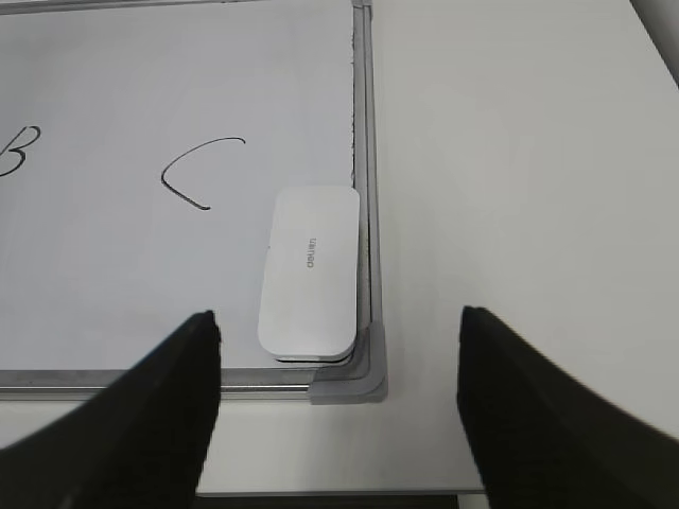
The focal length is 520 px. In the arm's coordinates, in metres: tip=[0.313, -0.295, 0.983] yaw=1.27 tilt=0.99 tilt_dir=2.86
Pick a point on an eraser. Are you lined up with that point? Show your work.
Eraser: pixel (310, 270)
Going straight down, the gripper lands at: (347, 477)
Gap right in the image: about -0.021 m
Gap up in the image: about 0.124 m
Image right, in the arm's axes = (cos(yaw), sin(yaw)) = (cos(1.27), sin(1.27)) = (0.296, 0.955)
Image up, in the arm's axes = (-sin(yaw), cos(yaw)) = (-0.955, 0.296)
Move = gap right * image right + gap up * image up = -0.021 * (0.296, 0.955) + 0.124 * (-0.955, 0.296) = (-0.125, 0.017) m
Target = tip + move = (0.313, -0.295) + (-0.125, 0.017) = (0.188, -0.278) m
Length of the move = sqrt((-0.125)^2 + 0.017^2) = 0.126 m
Lined up (within 0.02 m)? 0.126 >= 0.02, so no
